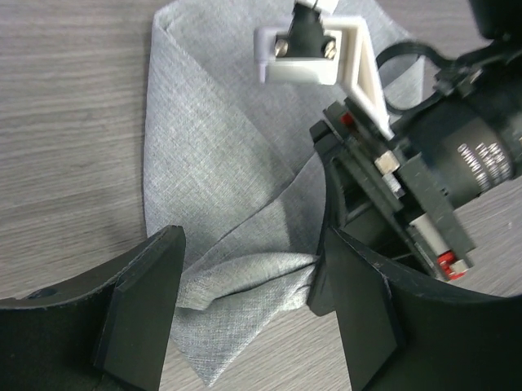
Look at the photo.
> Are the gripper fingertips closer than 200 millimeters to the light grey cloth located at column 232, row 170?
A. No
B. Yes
B.
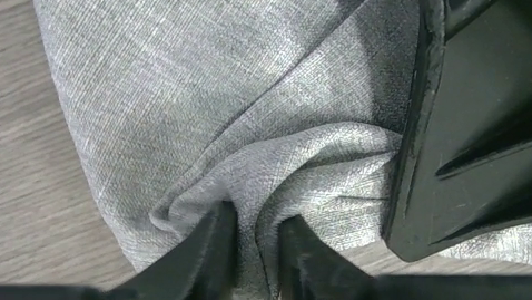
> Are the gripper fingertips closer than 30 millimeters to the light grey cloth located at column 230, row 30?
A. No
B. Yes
A.
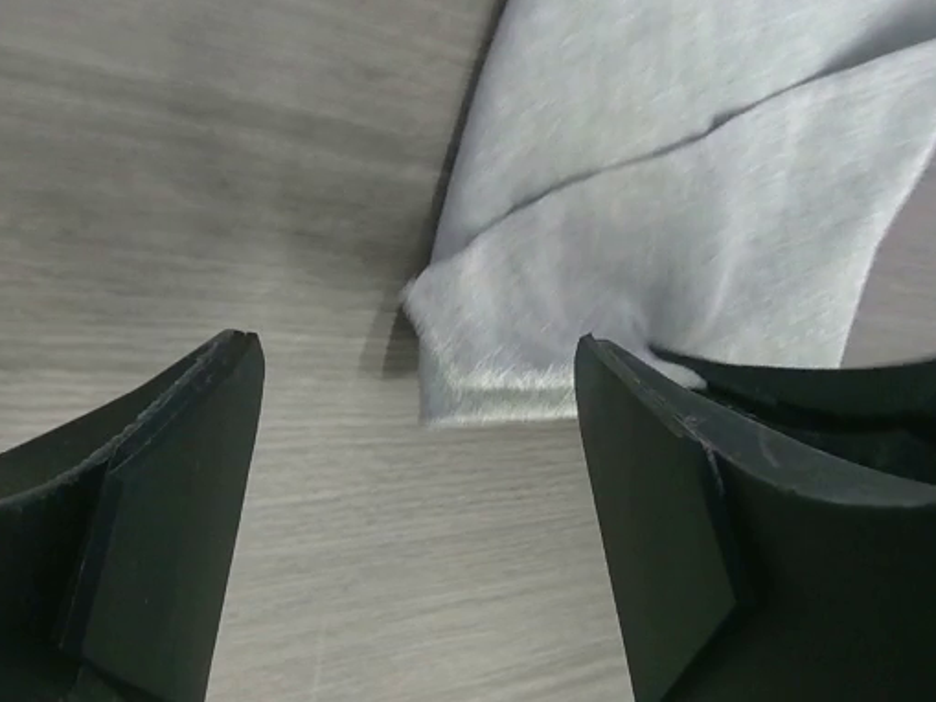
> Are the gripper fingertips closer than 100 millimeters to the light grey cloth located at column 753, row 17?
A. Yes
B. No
B.
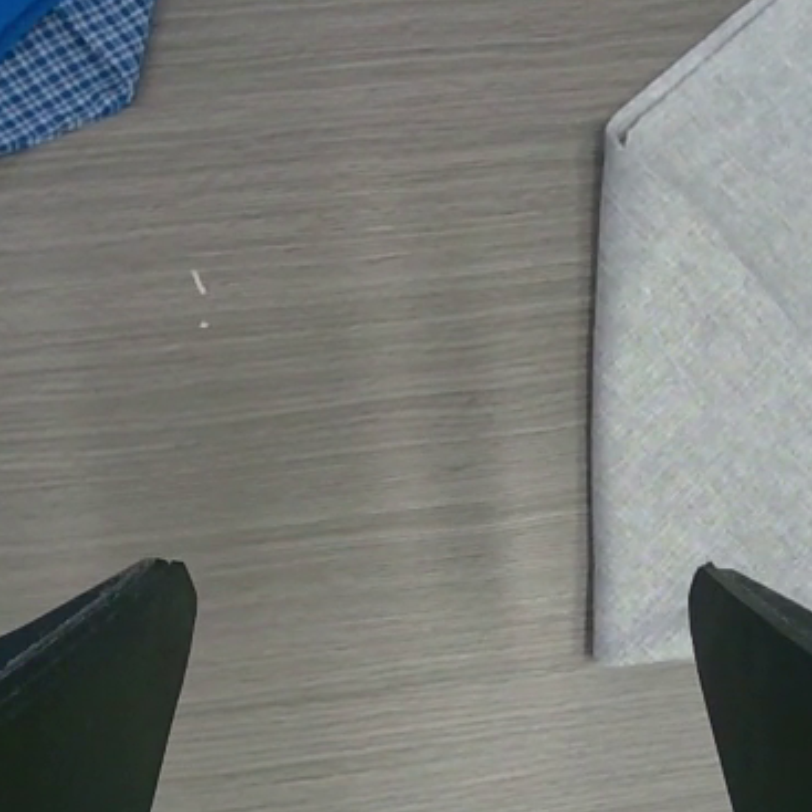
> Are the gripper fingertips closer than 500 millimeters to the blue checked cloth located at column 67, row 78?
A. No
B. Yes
B.
